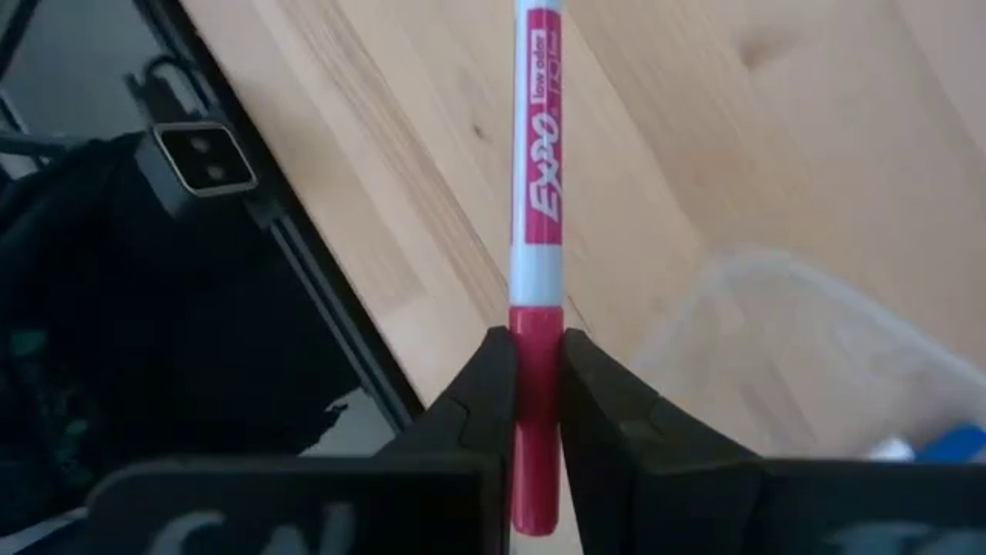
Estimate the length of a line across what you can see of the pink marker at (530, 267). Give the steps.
Physical span ≈ 1.0 cm
Endpoints: (510, 267), (561, 267)
Span in the image = 561 - 510 = 51 px
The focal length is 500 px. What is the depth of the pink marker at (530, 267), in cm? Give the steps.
Distance from the camera = focal length × physical span / span in the image = 500 × 1.0 / 51 = 9.8 cm
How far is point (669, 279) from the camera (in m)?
0.226
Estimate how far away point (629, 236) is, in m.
0.229
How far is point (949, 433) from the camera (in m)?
0.195
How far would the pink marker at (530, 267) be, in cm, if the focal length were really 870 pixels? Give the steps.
Distance from the camera = focal length × physical span / span in the image = 870 × 1.0 / 51 = 17.1 cm
